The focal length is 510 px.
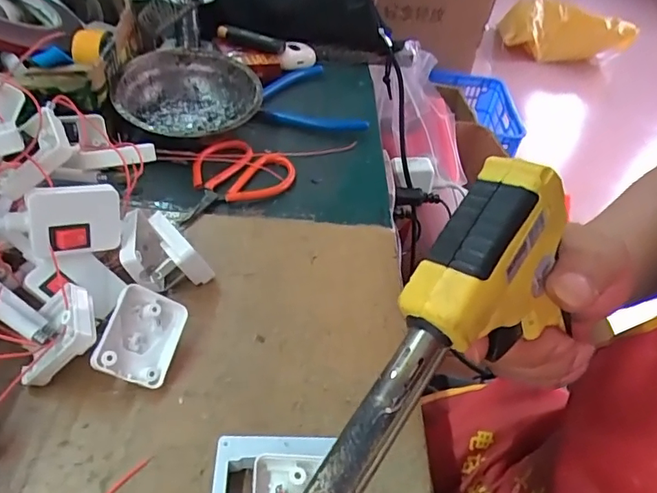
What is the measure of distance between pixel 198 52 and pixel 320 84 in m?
0.146

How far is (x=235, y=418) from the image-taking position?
0.894 feet

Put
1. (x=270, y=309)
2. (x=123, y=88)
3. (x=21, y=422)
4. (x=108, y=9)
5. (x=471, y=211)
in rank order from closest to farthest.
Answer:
(x=471, y=211) < (x=21, y=422) < (x=270, y=309) < (x=123, y=88) < (x=108, y=9)

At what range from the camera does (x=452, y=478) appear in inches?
14.25

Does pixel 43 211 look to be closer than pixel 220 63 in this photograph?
Yes

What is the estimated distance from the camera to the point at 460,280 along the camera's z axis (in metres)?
0.191

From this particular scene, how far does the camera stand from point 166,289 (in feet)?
1.073

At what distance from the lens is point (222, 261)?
355 millimetres

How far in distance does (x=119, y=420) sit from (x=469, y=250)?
0.198m

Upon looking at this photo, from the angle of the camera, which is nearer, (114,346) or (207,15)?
(114,346)

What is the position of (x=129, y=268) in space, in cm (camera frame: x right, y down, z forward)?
(-11.8, 1.3, 30.2)

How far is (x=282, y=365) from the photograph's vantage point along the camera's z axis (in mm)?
300

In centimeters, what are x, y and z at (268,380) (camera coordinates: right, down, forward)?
(-3.4, 7.6, 29.2)

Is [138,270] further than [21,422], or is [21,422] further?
[138,270]

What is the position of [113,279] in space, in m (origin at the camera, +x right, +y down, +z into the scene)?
(-0.130, 0.020, 0.307)

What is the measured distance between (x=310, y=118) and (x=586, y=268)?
0.326m

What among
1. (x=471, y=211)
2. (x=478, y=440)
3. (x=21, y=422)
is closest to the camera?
(x=471, y=211)

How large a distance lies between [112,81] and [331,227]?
0.755 ft

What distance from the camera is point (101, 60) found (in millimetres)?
412

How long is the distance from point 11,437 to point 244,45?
17.68 inches

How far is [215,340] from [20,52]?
30.0 centimetres

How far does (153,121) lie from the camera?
462mm

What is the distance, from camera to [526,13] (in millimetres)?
2437
